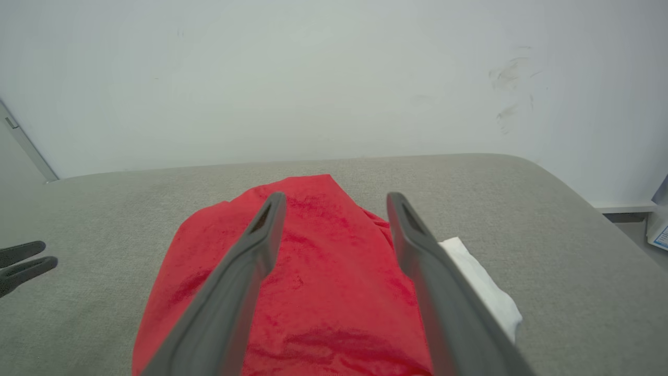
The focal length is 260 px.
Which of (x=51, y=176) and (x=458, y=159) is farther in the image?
(x=51, y=176)

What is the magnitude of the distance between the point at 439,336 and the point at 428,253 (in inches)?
0.91

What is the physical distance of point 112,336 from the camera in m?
0.235

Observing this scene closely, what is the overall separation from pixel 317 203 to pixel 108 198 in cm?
43.1

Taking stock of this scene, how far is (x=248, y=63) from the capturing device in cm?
59.7

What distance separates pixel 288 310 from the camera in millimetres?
204

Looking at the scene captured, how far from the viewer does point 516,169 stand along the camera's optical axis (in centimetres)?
44.3

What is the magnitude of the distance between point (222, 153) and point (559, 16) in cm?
87.1

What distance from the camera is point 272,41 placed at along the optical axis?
570mm

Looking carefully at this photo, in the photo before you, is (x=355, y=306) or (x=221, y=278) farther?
(x=355, y=306)

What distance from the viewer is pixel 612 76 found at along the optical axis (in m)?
0.555

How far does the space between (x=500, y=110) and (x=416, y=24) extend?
29.6cm

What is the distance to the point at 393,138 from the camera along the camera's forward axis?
26.48 inches

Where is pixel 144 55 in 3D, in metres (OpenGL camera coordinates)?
(-0.459, 0.318, -0.601)

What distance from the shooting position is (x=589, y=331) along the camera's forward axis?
20.9 centimetres

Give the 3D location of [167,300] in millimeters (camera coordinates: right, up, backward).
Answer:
(-135, -95, -203)

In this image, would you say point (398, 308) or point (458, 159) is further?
point (458, 159)
